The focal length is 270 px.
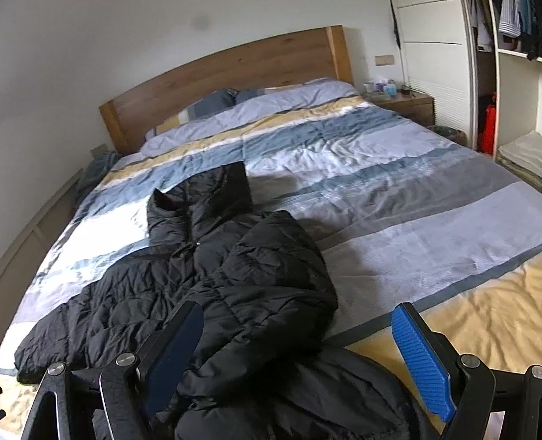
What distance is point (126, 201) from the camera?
1030 millimetres

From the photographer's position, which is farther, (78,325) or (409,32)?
(409,32)

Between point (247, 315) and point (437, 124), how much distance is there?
1.917 m

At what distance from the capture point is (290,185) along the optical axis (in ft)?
2.374

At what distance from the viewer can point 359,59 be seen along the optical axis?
5.472ft

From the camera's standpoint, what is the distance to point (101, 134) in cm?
173.4

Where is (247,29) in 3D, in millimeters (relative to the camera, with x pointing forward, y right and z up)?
(1498, -191, 1294)

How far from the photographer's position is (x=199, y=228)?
58.7cm

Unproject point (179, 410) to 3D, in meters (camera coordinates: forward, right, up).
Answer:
(0.254, -0.117, -0.225)

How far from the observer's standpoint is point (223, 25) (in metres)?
1.464

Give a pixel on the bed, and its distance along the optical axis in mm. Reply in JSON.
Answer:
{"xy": [488, 248], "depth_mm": 360}

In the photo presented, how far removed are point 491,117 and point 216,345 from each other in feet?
5.665

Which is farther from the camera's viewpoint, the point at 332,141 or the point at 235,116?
the point at 235,116

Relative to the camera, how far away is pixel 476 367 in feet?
0.183

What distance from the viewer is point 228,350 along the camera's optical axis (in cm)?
28.1

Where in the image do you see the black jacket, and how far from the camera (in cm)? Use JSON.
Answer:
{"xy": [221, 279], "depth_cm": 36.8}

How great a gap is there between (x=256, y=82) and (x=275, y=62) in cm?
19.2

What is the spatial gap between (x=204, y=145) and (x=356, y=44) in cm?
133.4

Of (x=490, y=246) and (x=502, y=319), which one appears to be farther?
(x=490, y=246)
